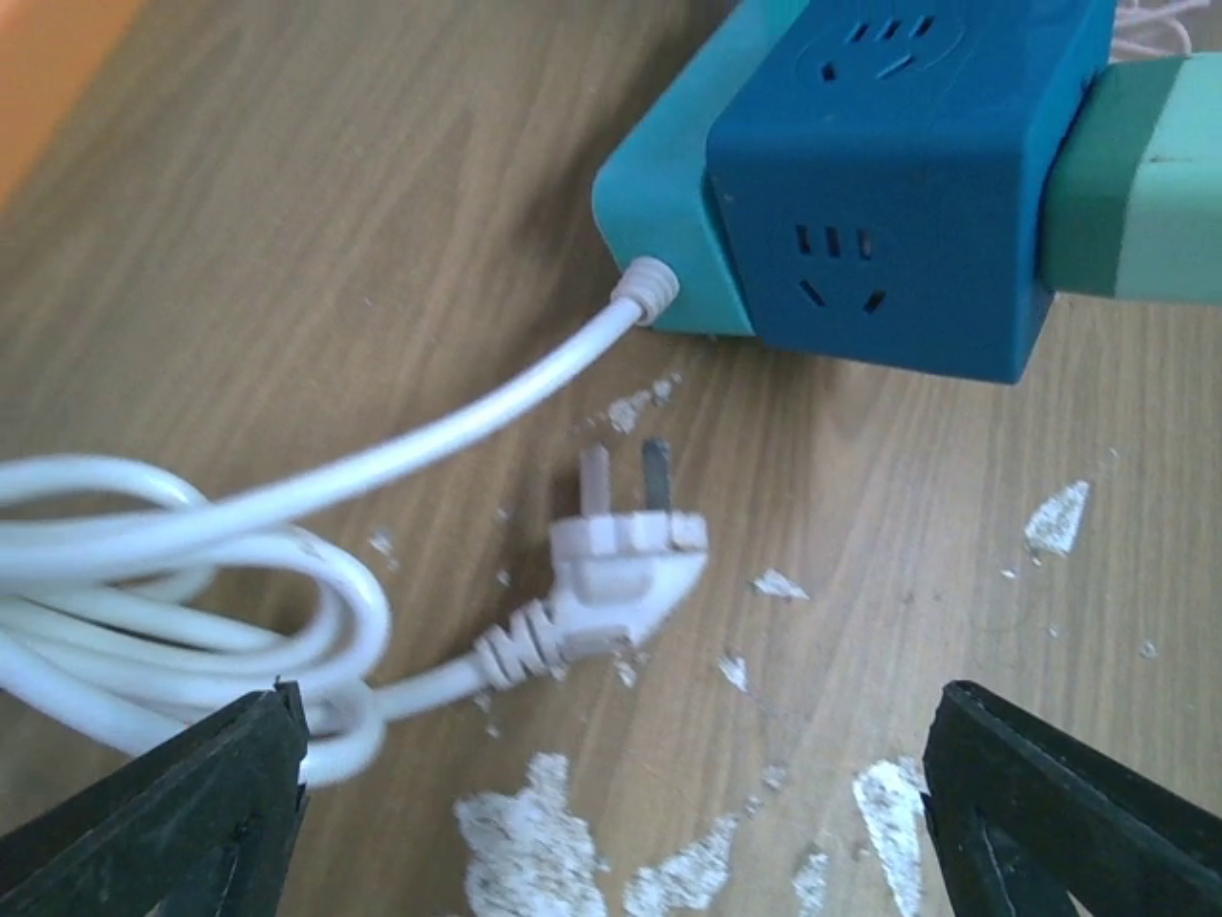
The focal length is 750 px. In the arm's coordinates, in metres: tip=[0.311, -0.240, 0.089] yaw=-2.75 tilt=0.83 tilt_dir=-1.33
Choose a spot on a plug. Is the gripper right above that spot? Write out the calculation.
Plug: at (625, 568)
Where the gripper would land: (557, 746)
Offset right in the picture ≈ 0.011 m
Offset up in the picture ≈ 0.033 m
Picture right, in the arm's axes = (cos(yaw), sin(yaw)) = (cos(-2.75), sin(-2.75)) = (-0.924, -0.382)
Picture up, in the arm's axes = (-sin(yaw), cos(yaw)) = (0.382, -0.924)
Move = offset right × picture right + offset up × picture up = 0.011 × (-0.924, -0.382) + 0.033 × (0.382, -0.924) = (0.002, -0.035) m
New position = tip + move = (0.311, -0.240) + (0.002, -0.035) = (0.313, -0.275) m
Length of the move = √(0.002² + (-0.035)²) = 0.035 m
Lined up (within 0.02 m)? 0.035 ≥ 0.02, so no
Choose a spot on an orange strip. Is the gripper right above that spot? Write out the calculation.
Orange strip: at (58, 42)
Where the gripper would land: (557, 746)
Offset right in the picture ≈ -0.133 m
Offset up in the picture ≈ 0.168 m
Picture right, in the arm's axes = (cos(yaw), sin(yaw)) = (cos(-2.75), sin(-2.75)) = (-0.924, -0.382)
Picture up, in the arm's axes = (-sin(yaw), cos(yaw)) = (0.382, -0.924)
Move = offset right × picture right + offset up × picture up = -0.133 × (-0.924, -0.382) + 0.168 × (0.382, -0.924) = (0.187, -0.104) m
New position = tip + move = (0.311, -0.240) + (0.187, -0.104) = (0.498, -0.344) m
Length of the move = √(0.187² + (-0.104)²) = 0.214 m
Lined up (within 0.02 m)? 0.214 ≥ 0.02, so no
